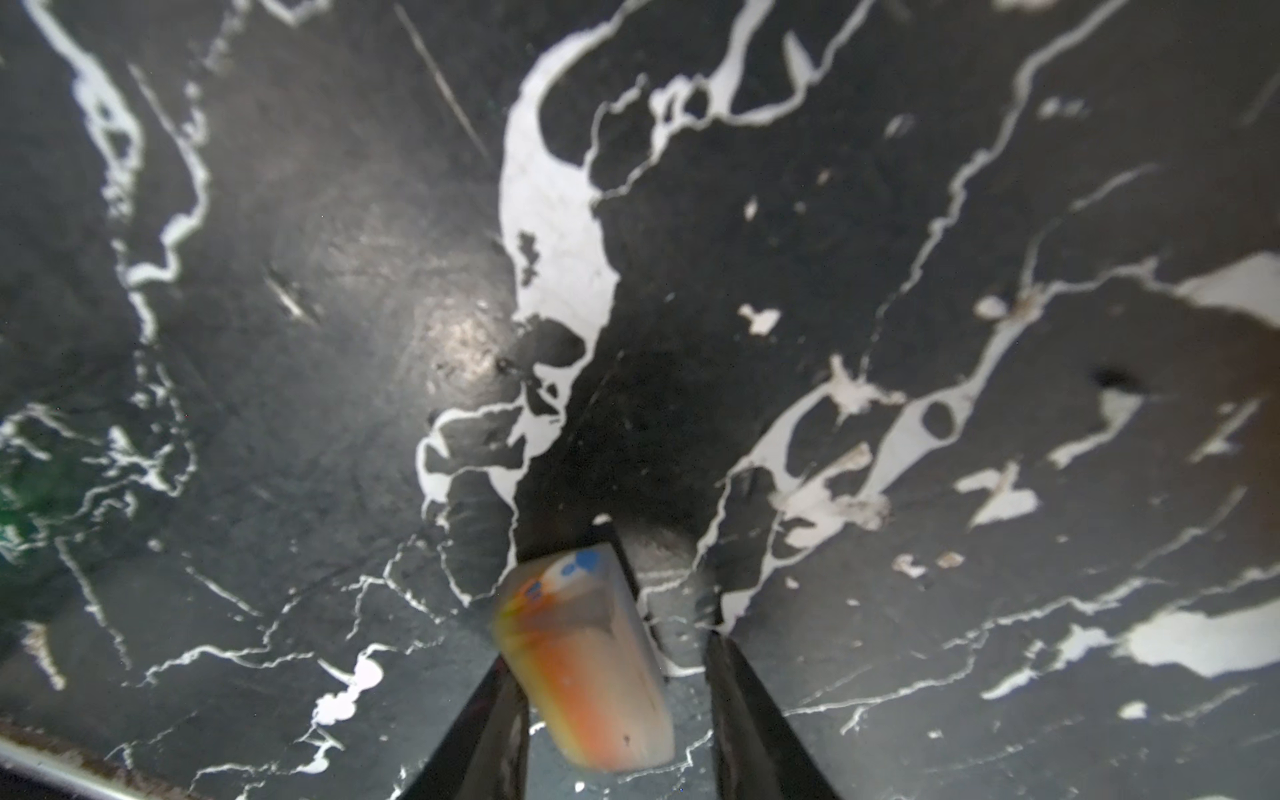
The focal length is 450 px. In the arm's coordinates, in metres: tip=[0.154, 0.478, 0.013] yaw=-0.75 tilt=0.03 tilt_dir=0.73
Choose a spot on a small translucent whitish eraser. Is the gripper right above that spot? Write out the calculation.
Small translucent whitish eraser: at (571, 637)
Going straight down, the gripper lands at: (626, 660)
Error right in the image ≈ -0.008 m
Error up in the image ≈ 0.022 m
Image right, in the arm's axes = (cos(yaw), sin(yaw)) = (cos(-0.75), sin(-0.75)) = (0.732, -0.682)
Image up, in the arm's axes = (-sin(yaw), cos(yaw)) = (0.682, 0.732)
Move = error right × image right + error up × image up = -0.008 × (0.732, -0.682) + 0.022 × (0.682, 0.732) = (0.009, 0.022) m
New position = tip + move = (0.154, 0.478) + (0.009, 0.022) = (0.163, 0.500) m
Distance to move = √(0.009² + 0.022²) = 0.024 m
Lined up (within 0.02 m)? 0.024 ≥ 0.02, so no
